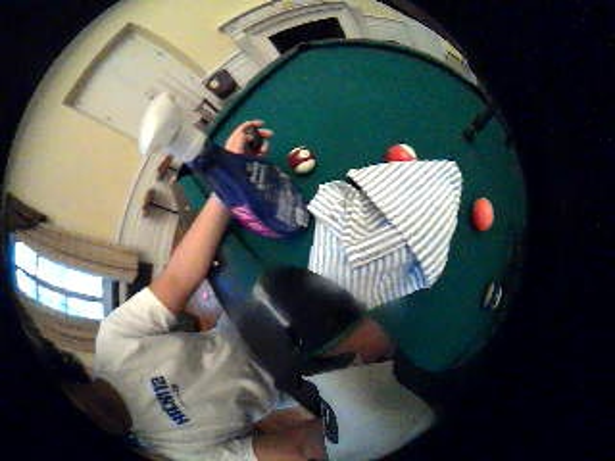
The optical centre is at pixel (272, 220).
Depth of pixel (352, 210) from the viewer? About 20.6 cm.
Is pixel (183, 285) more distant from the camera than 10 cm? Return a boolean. true
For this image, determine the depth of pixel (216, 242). 33.5 cm or so.
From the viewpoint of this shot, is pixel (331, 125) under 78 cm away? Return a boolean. true
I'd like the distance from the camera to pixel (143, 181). Looks like 162.0 cm.
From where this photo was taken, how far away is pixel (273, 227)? 22.7 cm, roughly.
